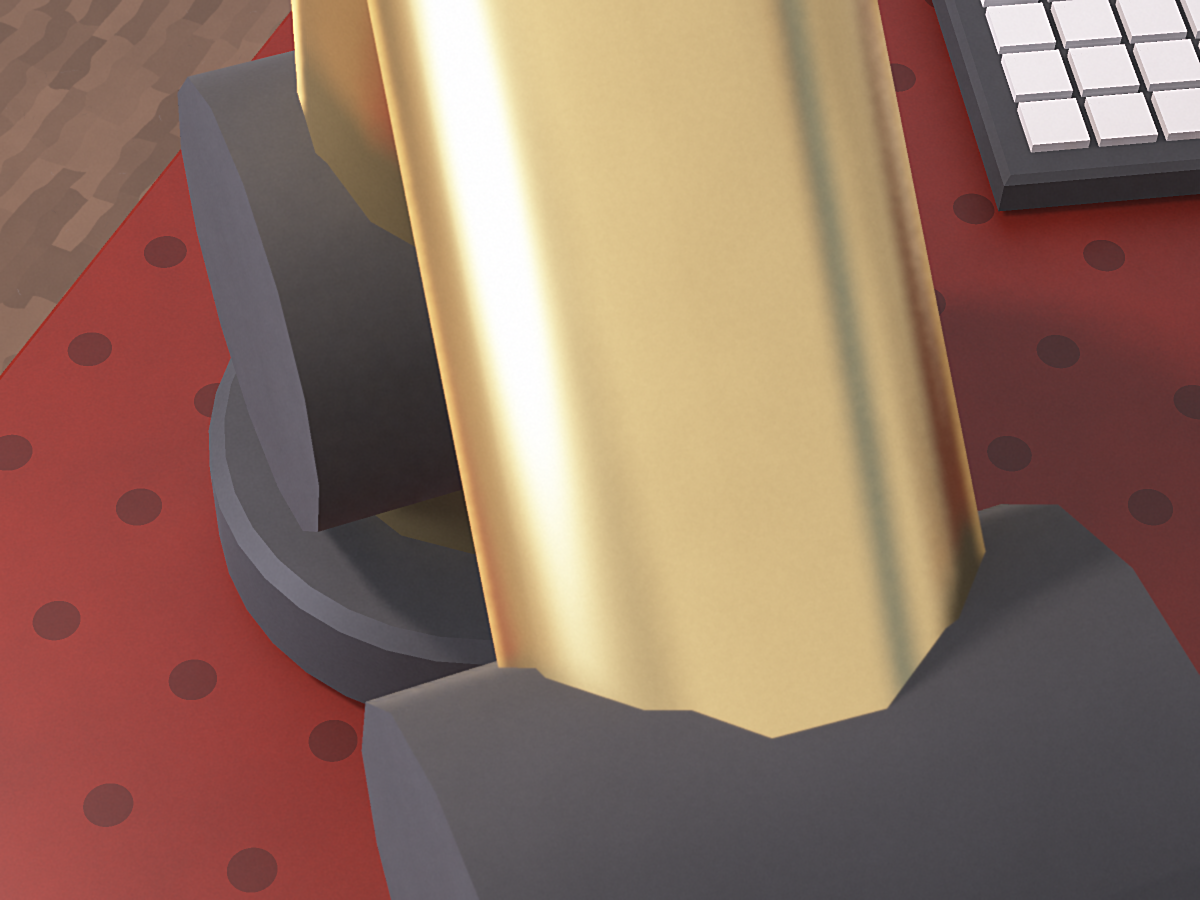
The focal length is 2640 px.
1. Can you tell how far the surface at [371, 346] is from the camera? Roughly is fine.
0.52m
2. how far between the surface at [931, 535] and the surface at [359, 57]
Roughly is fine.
0.16m
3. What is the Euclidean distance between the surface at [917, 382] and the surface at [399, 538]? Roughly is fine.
0.24m
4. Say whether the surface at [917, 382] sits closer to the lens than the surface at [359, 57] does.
yes
